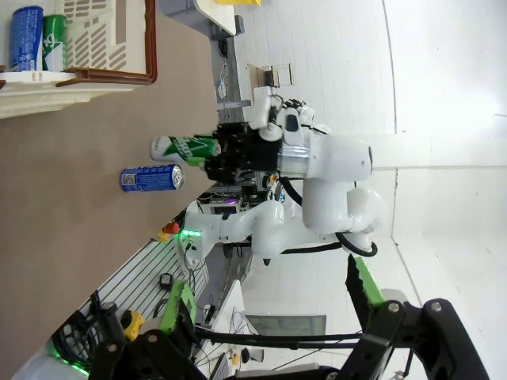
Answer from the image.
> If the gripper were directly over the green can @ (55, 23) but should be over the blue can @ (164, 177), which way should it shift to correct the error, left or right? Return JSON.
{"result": "right"}
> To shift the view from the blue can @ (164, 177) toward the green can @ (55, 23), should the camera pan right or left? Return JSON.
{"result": "left"}
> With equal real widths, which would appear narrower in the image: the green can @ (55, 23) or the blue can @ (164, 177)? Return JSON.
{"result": "the blue can"}
